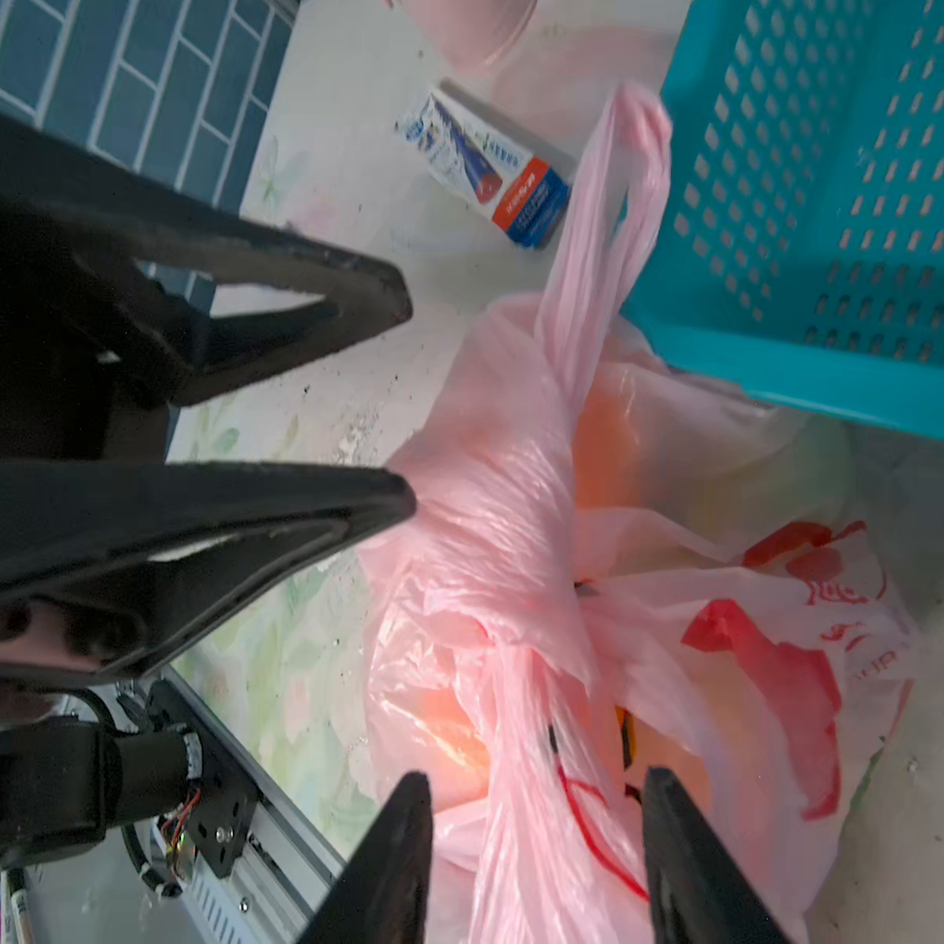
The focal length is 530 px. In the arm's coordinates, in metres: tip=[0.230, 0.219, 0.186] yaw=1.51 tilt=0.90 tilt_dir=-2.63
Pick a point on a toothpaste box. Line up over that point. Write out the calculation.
Toothpaste box: at (481, 162)
Going straight down, the gripper lands at: (592, 769)
Offset right in the picture: about -0.139 m
Offset up in the picture: about 0.333 m
Picture right, in the arm's axes = (cos(yaw), sin(yaw)) = (cos(1.51), sin(1.51)) = (0.061, 0.998)
Picture up, in the arm's axes = (-sin(yaw), cos(yaw)) = (-0.998, 0.061)
Move = offset right * picture right + offset up * picture up = -0.139 * (0.061, 0.998) + 0.333 * (-0.998, 0.061) = (-0.341, -0.118) m
Target = tip + move = (0.230, 0.219) + (-0.341, -0.118) = (-0.111, 0.101) m
Length of the move = sqrt((-0.341)^2 + (-0.118)^2) = 0.361 m
Already lined up (within 0.02 m)? 0.361 >= 0.02, so no
